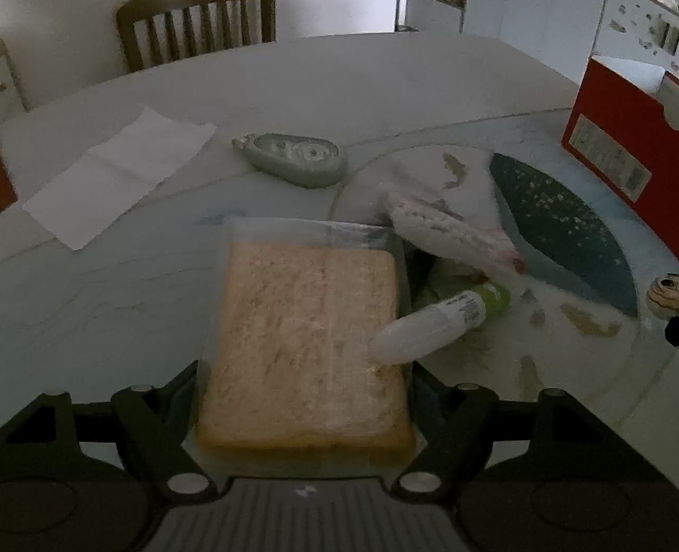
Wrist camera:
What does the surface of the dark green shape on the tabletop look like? It is covered with small pale speckles.
So how far away from us is pixel (289, 30) in this picture? Roughly is fine. About 1.11 m.
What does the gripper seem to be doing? It seems to be grasping or reaching for the clear-wrapped slice of bread on the table.
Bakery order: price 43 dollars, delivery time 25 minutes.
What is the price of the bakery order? The price of the bakery order is 43 dollars.
How far into the scene is pixel (61, 349), counting from the camera? Roughly is fine. About 0.19 m.
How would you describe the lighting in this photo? Dim and low-contrast
Check: pixel (389, 5) nearer than 0.74 m to camera? No.
